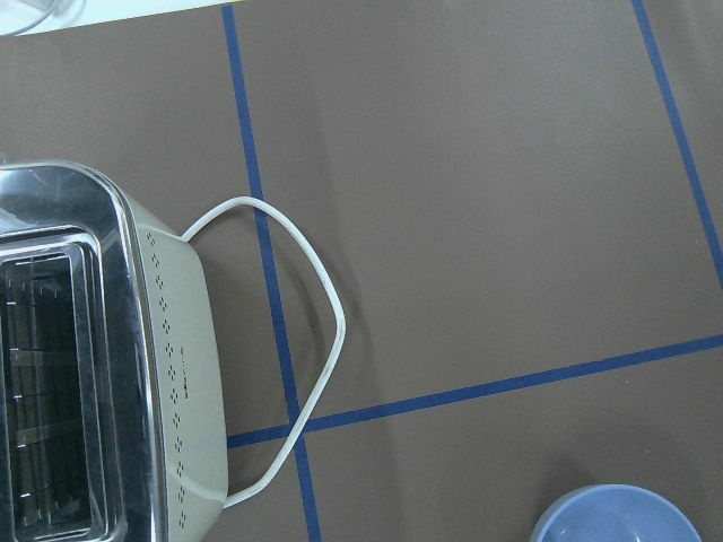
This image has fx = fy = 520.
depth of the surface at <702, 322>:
47 centimetres.
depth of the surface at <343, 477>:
43 centimetres.
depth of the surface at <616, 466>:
45 centimetres.
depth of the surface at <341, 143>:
48 centimetres.
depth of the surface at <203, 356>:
38 centimetres.
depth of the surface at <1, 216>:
30 centimetres.
